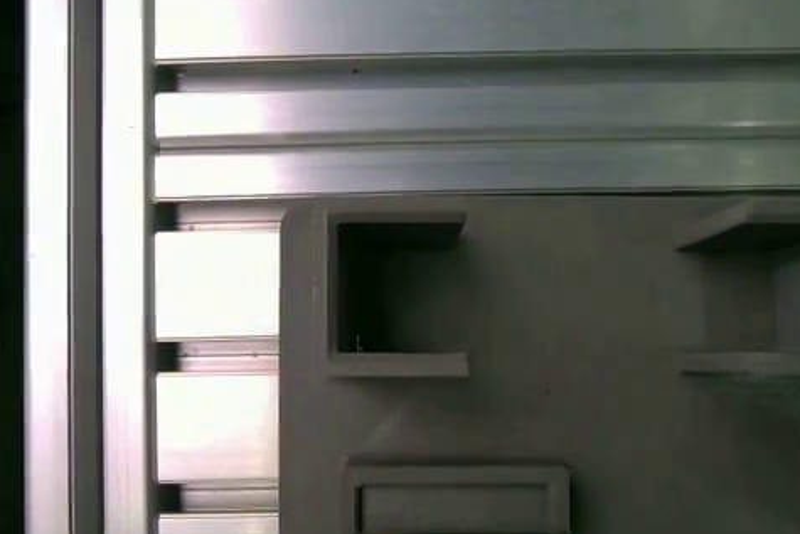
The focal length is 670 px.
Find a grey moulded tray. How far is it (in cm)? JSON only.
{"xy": [797, 273], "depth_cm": 16.8}
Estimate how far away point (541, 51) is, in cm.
19.0
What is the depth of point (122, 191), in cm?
19.0
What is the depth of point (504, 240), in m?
0.182
